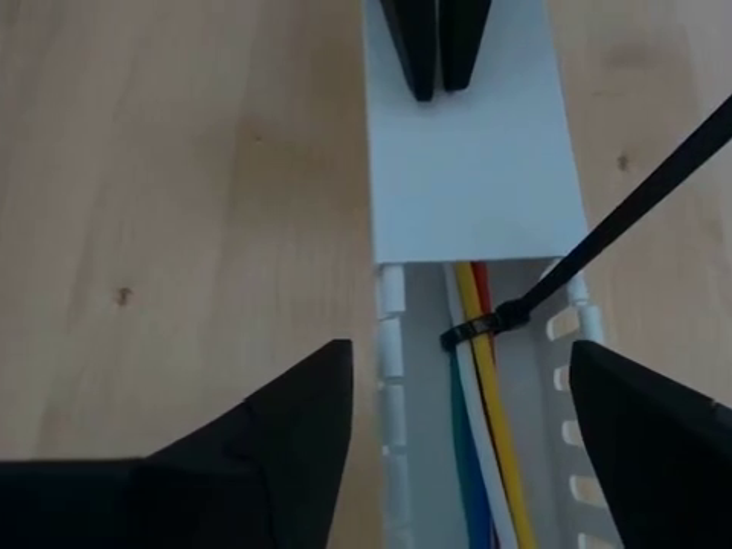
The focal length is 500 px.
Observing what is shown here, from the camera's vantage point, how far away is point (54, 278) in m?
0.161

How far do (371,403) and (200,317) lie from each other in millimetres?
58

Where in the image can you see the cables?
(476, 398)

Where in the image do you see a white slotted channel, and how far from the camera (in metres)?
[400, 380], 0.106 metres

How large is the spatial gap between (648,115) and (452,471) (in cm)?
14.7

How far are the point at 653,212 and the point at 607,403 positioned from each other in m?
0.109

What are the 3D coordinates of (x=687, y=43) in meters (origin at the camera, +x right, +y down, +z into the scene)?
(0.129, -0.093, 0.188)

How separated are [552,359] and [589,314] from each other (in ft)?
0.086

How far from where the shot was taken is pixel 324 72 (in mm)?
185

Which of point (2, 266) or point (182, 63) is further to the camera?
point (182, 63)

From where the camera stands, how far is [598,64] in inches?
7.29

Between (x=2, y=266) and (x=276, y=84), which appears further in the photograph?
(x=276, y=84)

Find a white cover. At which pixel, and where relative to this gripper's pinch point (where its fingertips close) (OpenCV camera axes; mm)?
[470, 168], offset (4, -44, 8)

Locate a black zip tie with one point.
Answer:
(636, 199)

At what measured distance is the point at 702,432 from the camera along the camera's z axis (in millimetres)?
62

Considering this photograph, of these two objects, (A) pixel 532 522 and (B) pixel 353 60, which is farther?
(B) pixel 353 60

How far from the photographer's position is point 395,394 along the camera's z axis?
10.4 cm

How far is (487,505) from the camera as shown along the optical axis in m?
0.132

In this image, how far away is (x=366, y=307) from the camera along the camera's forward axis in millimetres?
156

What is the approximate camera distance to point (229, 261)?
0.530ft

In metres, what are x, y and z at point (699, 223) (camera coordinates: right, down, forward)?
(0.116, -0.018, 0.163)
